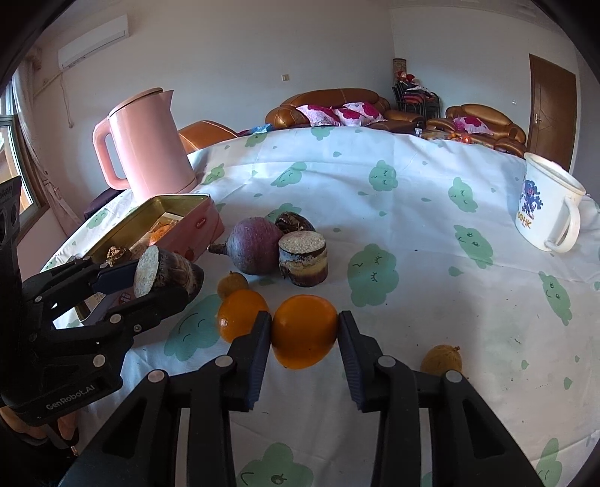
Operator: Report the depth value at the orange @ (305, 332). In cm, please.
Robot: 10.4 cm
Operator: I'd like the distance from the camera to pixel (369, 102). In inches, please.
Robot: 104.4 in
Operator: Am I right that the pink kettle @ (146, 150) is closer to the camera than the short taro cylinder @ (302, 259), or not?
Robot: no
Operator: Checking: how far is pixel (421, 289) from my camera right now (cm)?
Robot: 16.2 cm
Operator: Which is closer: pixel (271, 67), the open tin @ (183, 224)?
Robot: the open tin @ (183, 224)
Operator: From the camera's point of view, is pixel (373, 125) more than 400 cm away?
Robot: no
